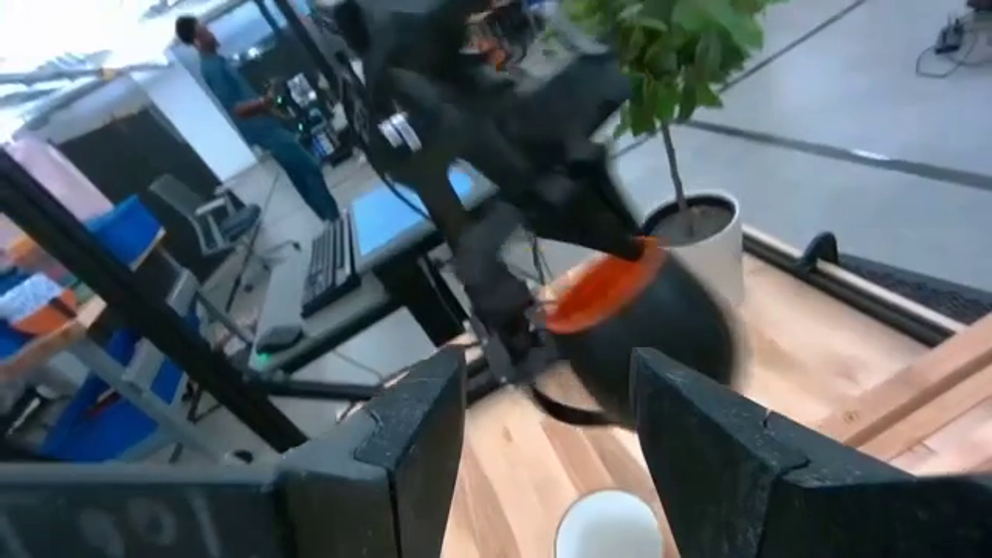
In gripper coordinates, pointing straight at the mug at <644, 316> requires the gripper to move down.
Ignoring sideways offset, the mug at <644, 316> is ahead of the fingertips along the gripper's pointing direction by 15.6 cm.
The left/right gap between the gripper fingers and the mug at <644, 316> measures 6.7 cm right.
